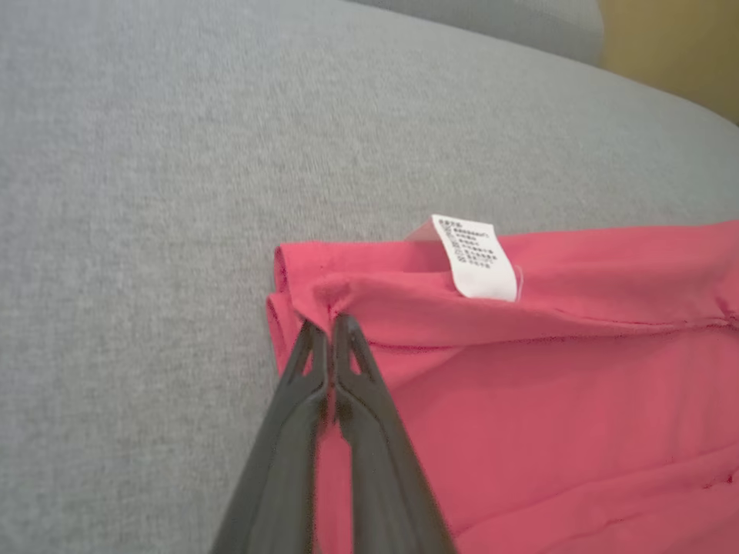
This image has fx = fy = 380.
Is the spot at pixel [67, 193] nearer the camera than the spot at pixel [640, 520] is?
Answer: yep
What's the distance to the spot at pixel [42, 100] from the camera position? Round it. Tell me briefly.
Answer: Close to 5 in.
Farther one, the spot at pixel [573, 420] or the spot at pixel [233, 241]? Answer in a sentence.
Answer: The more distant is the spot at pixel [573, 420].
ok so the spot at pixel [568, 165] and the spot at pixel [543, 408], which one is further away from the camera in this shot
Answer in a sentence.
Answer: It's the spot at pixel [568, 165].
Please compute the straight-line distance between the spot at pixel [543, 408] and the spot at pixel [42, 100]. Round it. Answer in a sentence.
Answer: That's roughly 9 in.
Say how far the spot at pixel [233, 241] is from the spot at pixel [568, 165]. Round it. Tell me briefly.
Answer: About 8 in apart.
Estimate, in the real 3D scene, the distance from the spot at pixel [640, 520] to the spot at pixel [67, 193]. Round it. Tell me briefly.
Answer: Estimated: 10 in.
